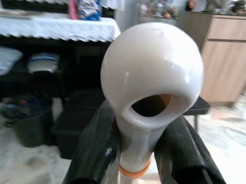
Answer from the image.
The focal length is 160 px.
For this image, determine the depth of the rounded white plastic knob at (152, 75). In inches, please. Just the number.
2.1

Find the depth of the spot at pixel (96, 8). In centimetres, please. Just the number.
98.0

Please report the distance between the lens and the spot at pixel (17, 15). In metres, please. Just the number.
0.885

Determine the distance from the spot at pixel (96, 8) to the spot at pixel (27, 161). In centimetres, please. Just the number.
101.7

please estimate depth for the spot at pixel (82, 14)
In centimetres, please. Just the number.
98.4

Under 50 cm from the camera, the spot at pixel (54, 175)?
Nope

